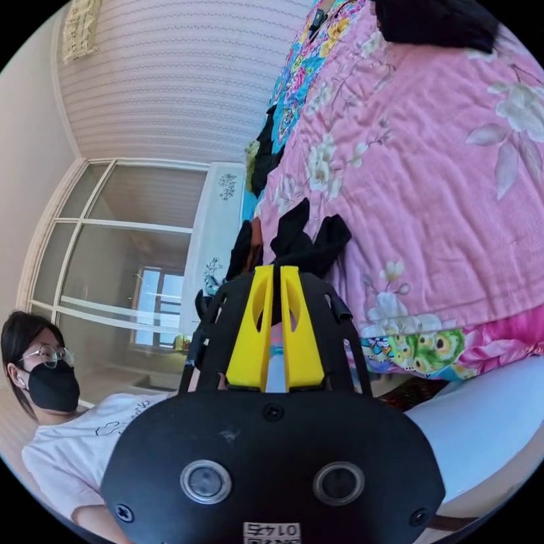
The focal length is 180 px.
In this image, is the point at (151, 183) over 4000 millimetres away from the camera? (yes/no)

no

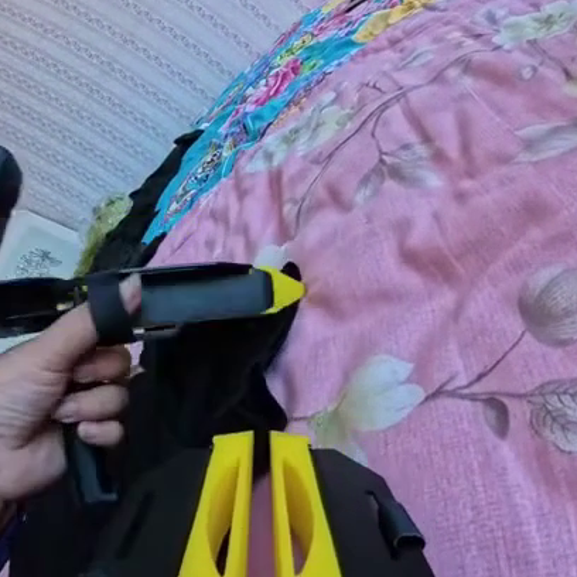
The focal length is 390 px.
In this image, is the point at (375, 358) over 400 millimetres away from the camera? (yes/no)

no

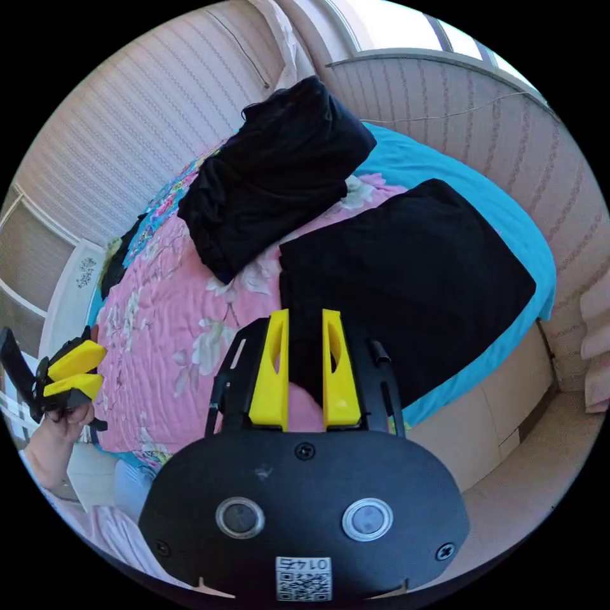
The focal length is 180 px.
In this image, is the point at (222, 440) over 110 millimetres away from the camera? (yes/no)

no

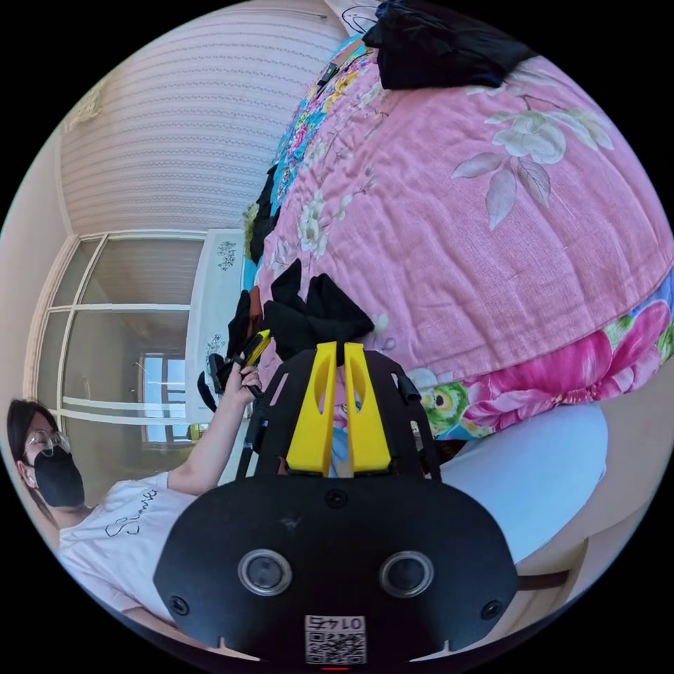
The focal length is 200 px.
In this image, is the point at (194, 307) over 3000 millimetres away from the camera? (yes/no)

no

